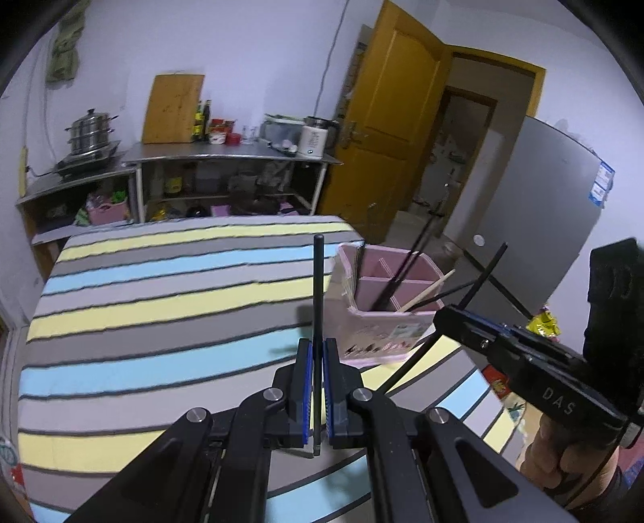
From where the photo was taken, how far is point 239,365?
11.55 inches

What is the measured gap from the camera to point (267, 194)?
1.52 meters

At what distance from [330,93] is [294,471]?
6.437 ft

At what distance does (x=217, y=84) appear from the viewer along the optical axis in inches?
40.51

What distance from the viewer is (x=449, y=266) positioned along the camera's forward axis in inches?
91.22

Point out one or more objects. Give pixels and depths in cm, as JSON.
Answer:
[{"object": "striped tablecloth", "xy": [161, 306], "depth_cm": 32.4}]

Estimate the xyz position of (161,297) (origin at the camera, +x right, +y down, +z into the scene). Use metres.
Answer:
(-0.250, 0.026, 0.336)

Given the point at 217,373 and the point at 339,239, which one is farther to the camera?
the point at 339,239

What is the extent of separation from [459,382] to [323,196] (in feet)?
4.82

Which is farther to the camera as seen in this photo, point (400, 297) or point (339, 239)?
point (339, 239)

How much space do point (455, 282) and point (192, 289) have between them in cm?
117.6

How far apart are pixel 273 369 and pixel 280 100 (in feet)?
5.40

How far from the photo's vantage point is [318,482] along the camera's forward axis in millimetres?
200

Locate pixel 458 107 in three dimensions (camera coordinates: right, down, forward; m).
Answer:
(1.949, -2.415, 2.394)

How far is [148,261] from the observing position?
15.12 inches

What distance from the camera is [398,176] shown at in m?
1.81

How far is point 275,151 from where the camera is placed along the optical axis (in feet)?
4.05
